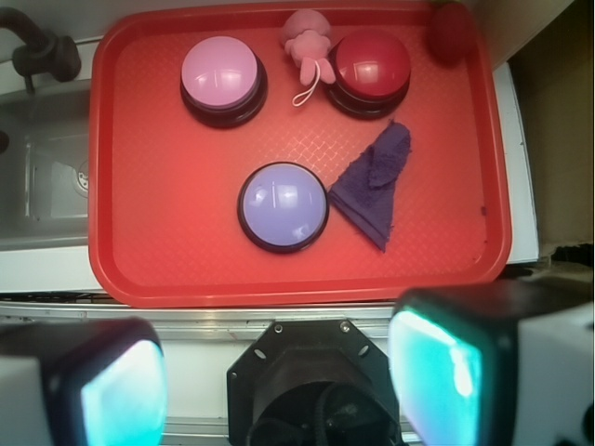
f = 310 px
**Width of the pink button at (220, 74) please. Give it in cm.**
7.2 centimetres wide.

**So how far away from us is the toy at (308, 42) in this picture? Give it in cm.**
27.6 centimetres, roughly.

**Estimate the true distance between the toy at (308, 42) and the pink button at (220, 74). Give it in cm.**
Straight line: 8.6 centimetres.

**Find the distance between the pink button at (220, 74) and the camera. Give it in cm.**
27.5 centimetres or so.

